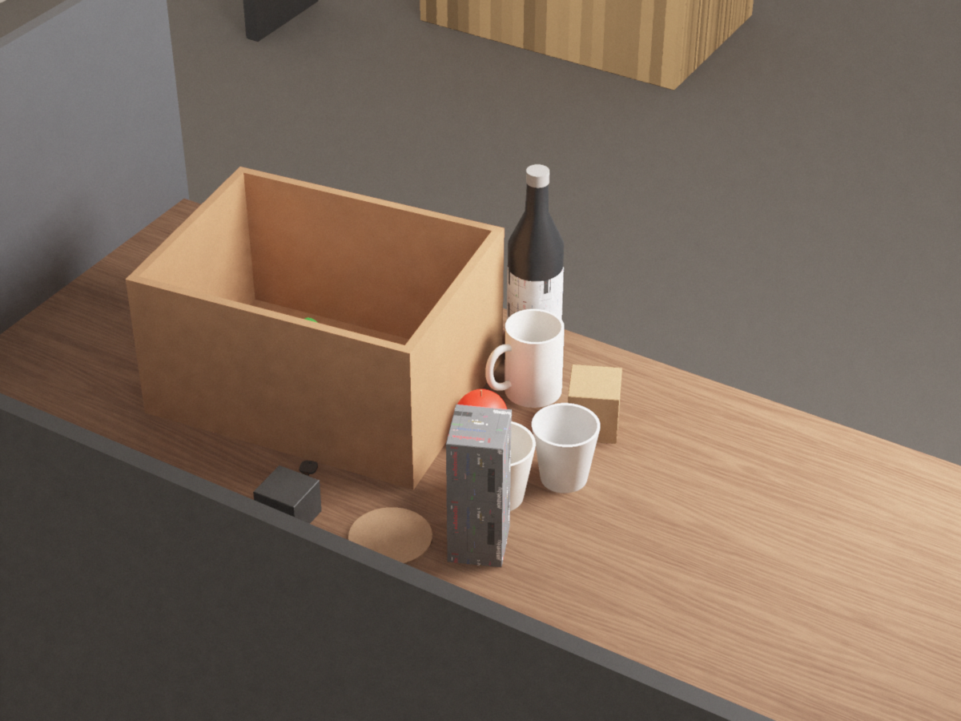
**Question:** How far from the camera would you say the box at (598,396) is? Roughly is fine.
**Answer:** 2.3 metres

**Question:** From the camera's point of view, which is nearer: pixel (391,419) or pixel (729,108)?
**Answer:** pixel (391,419)

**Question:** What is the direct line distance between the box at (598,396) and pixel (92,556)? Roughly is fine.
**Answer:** 0.7 metres

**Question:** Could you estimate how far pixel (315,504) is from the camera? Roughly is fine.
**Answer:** 2.2 metres

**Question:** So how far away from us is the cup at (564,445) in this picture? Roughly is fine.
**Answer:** 2.2 metres

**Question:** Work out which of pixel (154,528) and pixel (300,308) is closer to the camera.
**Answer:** pixel (154,528)

